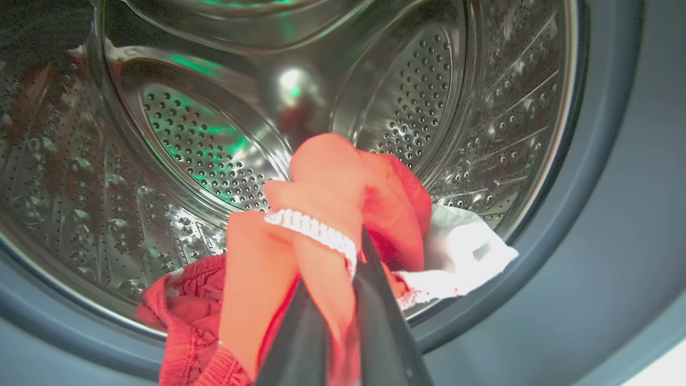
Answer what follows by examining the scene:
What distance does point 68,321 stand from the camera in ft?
0.527

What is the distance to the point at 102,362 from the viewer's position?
16.0cm

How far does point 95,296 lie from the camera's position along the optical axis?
0.606ft

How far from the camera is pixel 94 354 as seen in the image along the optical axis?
0.528ft

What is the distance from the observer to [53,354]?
5.68 inches

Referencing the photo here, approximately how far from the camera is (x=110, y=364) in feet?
0.533

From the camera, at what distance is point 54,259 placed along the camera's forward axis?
172mm
